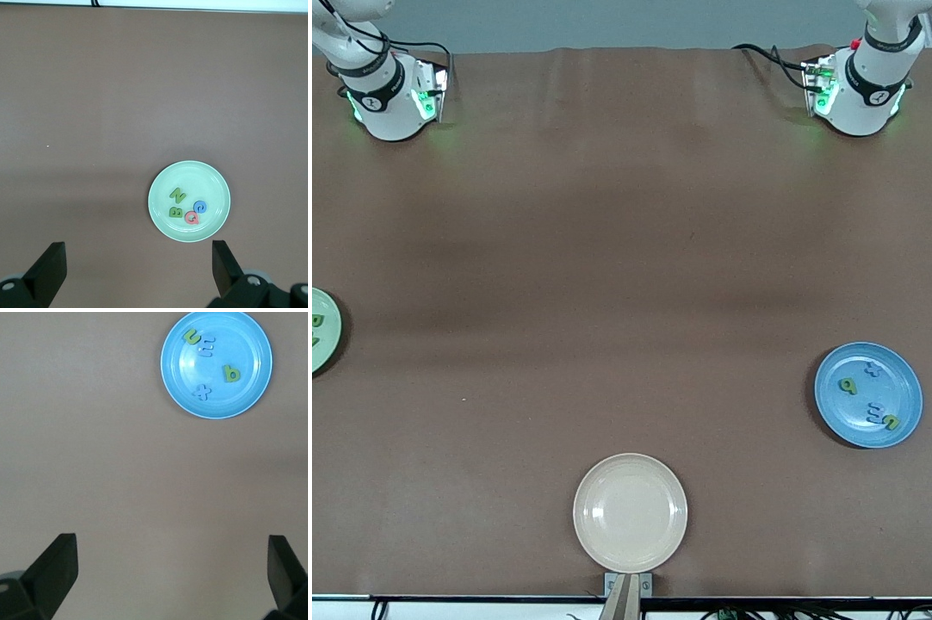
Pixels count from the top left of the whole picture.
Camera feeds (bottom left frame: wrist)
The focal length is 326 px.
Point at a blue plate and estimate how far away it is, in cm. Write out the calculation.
Location: (249, 345)
Endpoints: (160, 363), (272, 363)
Apparent span = 272 - 160 = 112 px
Real span: about 20.0 cm
Distance from the camera = focal length * real span / apparent span = 326 * 20.0 / 112 = 58.2 cm
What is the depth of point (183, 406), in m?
0.596
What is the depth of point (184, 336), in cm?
59.1
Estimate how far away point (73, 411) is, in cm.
63.0
